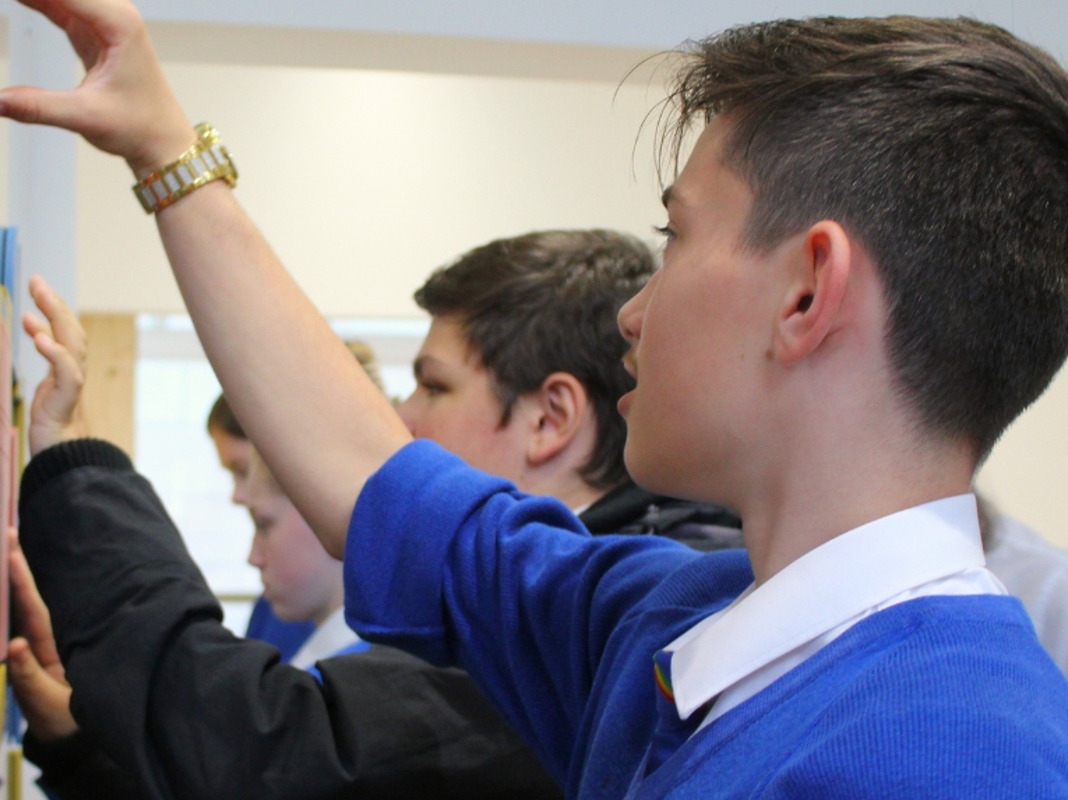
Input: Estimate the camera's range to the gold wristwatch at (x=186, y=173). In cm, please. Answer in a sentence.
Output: The gold wristwatch at (x=186, y=173) appears at a camera distance of 119.5 centimeters.
